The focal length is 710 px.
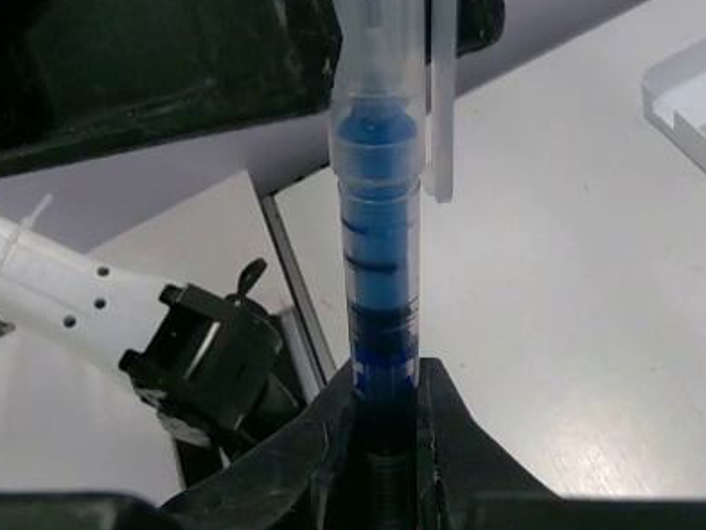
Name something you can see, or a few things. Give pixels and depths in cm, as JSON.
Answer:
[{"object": "pen", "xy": [374, 218], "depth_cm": 8.7}, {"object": "table", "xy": [604, 272], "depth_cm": 51.1}]

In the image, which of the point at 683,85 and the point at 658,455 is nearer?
the point at 658,455

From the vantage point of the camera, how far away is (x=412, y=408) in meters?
0.109

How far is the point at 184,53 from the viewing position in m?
0.080

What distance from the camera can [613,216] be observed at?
53.7cm

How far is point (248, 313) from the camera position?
0.443 metres

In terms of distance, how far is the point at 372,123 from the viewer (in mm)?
80

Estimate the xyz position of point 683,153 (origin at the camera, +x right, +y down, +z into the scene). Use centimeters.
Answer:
(26.6, -9.0, 54.6)

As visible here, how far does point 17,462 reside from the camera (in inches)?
24.31

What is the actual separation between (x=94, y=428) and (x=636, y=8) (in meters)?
0.631

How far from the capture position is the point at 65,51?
0.103 meters

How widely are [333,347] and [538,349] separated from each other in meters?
0.164

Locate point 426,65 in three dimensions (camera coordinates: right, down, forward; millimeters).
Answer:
(8, -22, 79)

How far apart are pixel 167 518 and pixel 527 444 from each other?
17.57 inches

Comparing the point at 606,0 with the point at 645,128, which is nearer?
the point at 645,128

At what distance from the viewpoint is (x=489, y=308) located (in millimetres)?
531

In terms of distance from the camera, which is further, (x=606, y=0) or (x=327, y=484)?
(x=606, y=0)

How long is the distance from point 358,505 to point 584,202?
486 millimetres
